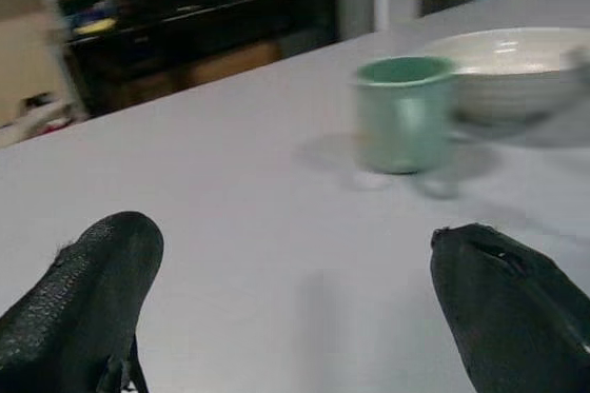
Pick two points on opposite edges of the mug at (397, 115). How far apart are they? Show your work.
Actual span: about 7.2 cm
Opposite edges: (357, 115), (450, 115)
Span in the image = 450 - 357 = 93 px
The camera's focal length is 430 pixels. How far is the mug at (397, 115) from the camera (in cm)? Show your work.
Distance from the camera = focal length * actual span / span in the image = 430 * 7.2 / 93 = 33.3 cm
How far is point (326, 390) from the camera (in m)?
0.205
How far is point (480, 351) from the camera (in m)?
0.080
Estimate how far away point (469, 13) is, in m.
0.827
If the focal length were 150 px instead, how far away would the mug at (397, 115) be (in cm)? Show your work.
Distance from the camera = focal length * actual span / span in the image = 150 * 7.2 / 93 = 11.6 cm
